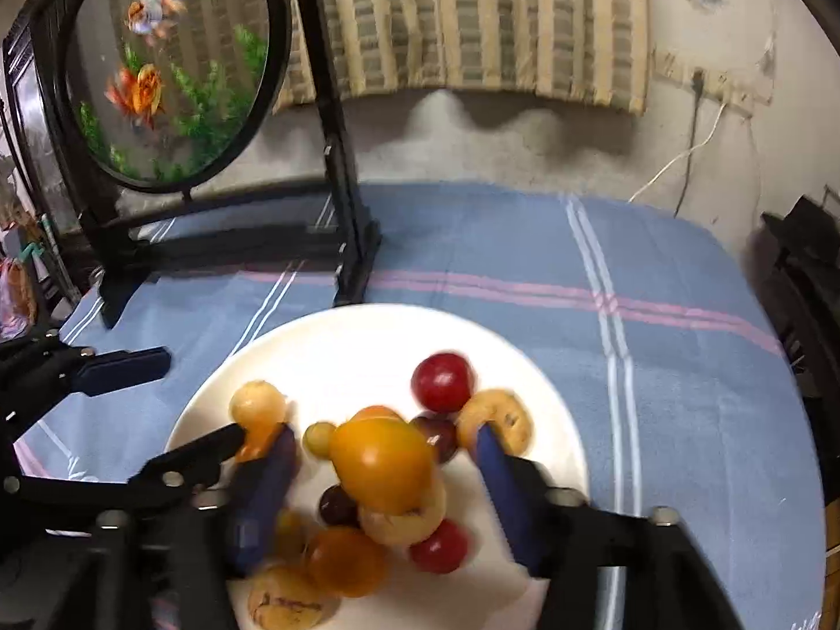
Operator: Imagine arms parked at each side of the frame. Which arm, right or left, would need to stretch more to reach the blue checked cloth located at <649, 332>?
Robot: left
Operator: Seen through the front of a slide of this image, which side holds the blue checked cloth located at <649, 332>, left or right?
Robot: right
